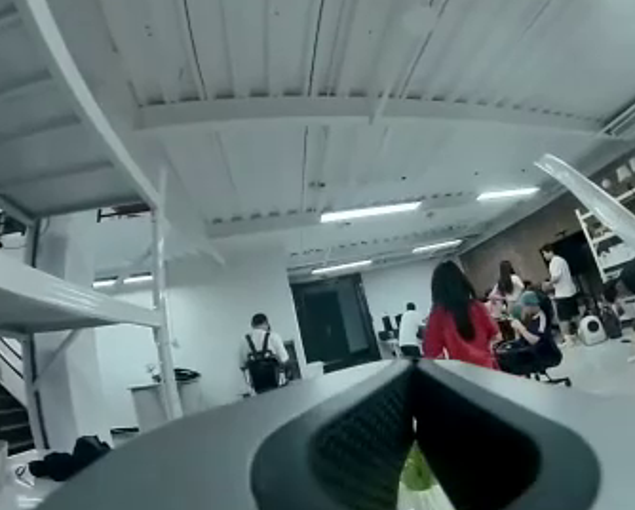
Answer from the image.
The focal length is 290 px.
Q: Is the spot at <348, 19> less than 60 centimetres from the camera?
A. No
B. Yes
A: A.
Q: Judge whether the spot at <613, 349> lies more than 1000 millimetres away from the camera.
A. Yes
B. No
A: A.
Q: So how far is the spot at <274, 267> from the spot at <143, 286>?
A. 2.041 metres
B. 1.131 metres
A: A.
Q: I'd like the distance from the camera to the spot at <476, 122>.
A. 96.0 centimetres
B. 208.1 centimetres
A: B.
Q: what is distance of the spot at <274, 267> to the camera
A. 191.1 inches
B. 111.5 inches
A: A.
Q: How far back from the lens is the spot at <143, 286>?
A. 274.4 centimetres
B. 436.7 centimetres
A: B.
